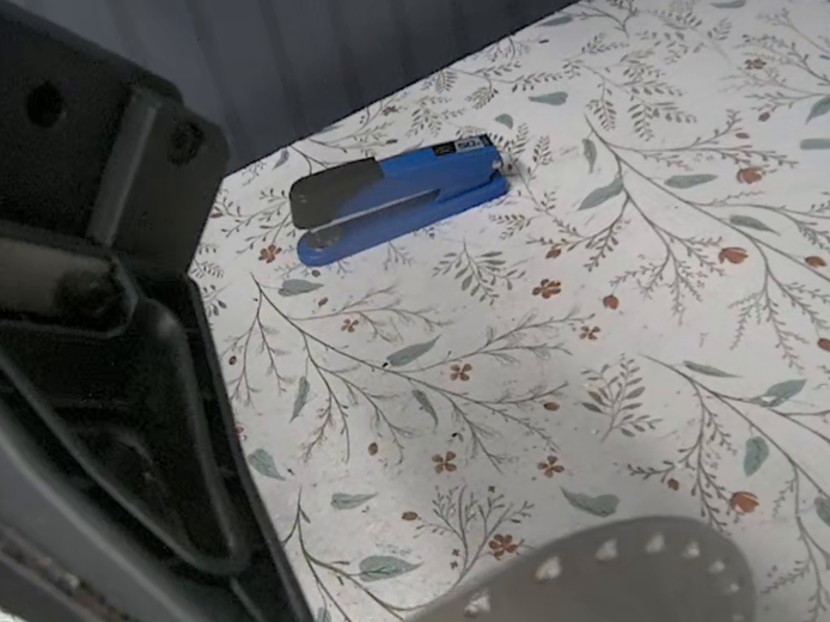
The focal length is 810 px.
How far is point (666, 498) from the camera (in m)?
0.38
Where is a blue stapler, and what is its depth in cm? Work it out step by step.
Pixel: (401, 194)
Edge pixels: (295, 227), (502, 158)
Apparent size = √((502 - 295)² + (227 - 158)²) = 218 px
Physical size ≈ 14.8 cm
Distance = focal length × physical size / apparent size = 810 × 14.8 / 218 = 55.0 cm
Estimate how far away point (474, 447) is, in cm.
43.0
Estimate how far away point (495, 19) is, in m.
0.74
